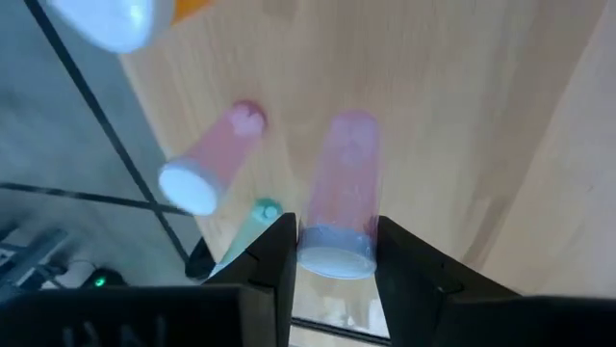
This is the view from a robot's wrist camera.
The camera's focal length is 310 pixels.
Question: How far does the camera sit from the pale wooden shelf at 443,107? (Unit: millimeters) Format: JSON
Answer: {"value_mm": 143}

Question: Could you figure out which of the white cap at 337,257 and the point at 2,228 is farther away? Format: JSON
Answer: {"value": "point at 2,228"}

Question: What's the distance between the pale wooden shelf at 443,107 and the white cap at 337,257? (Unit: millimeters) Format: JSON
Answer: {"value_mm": 93}

